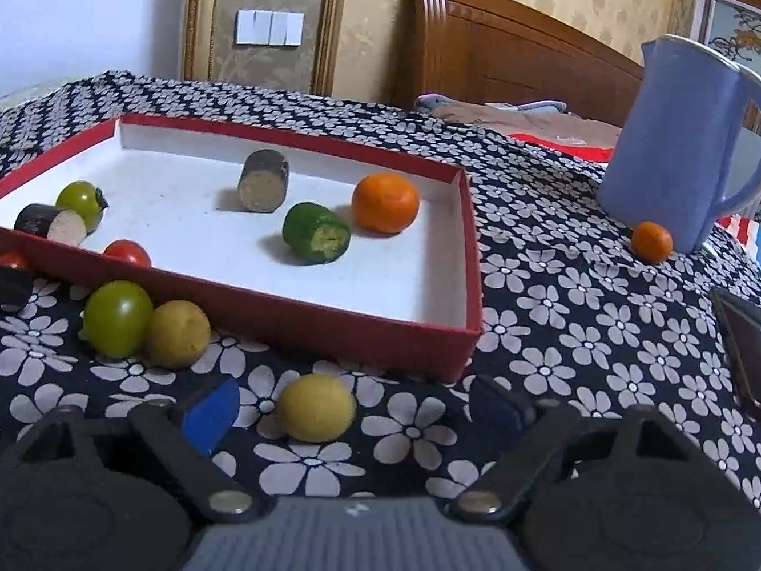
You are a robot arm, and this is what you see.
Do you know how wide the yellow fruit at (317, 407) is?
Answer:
~2.9 cm
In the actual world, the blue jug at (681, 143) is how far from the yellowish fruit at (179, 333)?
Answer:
~48.3 cm
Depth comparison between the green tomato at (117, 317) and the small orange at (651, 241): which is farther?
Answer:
The small orange
